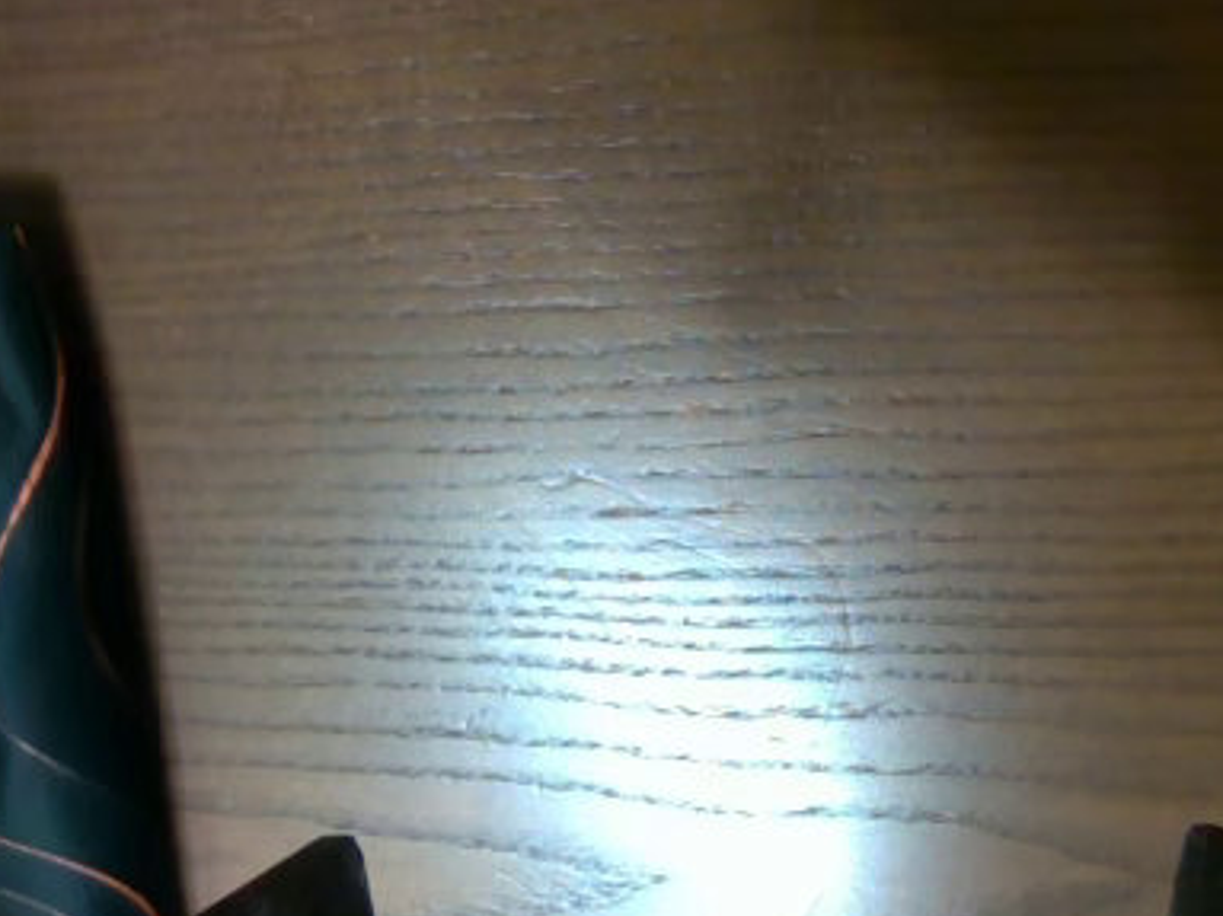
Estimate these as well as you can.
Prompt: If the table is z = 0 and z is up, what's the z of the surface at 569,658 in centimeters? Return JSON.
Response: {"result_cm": 0}

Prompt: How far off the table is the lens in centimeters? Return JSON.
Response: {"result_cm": 16}

